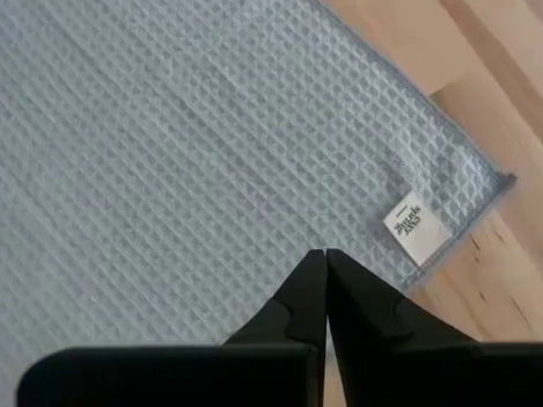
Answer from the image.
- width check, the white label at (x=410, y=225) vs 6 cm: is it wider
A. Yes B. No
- B. No
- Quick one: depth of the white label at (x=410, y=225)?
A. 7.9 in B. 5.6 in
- A. 7.9 in
